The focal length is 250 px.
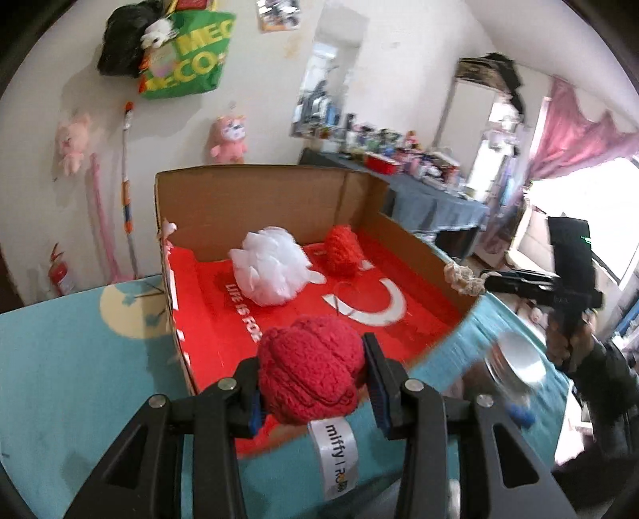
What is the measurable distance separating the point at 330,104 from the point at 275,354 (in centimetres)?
142.3

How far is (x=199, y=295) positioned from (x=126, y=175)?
2.967ft

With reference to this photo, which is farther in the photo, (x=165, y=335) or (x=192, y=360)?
(x=165, y=335)

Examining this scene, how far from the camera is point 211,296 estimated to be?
28.0cm

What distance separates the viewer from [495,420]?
53mm

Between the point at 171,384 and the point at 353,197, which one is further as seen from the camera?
the point at 353,197

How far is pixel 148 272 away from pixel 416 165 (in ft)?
5.464

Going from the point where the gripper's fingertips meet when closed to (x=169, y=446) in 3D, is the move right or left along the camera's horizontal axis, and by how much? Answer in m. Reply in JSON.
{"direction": "left", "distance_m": 0.046}

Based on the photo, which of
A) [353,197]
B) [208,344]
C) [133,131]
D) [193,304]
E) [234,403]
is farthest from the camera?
[133,131]

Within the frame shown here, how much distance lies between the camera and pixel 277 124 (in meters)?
1.056

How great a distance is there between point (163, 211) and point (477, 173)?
2064mm

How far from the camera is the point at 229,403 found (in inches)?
2.80

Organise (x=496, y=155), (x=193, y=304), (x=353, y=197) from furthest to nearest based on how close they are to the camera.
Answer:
(x=496, y=155) > (x=353, y=197) > (x=193, y=304)

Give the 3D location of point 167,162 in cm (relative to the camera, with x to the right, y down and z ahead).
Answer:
(-69.4, -52.4, 87.0)

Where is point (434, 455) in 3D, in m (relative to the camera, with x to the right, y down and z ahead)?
(0.030, 0.047, 0.046)

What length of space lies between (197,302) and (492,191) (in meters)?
2.383

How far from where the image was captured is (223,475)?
41 mm

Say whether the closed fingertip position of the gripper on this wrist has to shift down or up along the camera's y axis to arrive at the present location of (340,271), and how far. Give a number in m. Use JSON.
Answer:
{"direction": "up", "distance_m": 0.043}

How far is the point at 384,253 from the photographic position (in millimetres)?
431

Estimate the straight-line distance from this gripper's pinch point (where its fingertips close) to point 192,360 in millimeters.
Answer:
124

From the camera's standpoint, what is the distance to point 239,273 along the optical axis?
0.896 ft

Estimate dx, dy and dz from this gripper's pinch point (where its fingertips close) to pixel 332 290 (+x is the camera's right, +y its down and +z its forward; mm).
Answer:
(19, -16, 215)

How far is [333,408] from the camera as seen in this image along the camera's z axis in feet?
0.264

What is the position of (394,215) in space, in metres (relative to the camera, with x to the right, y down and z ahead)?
(0.279, -0.230, 0.866)

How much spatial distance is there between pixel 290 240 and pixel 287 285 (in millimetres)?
60

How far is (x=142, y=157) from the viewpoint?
0.781m
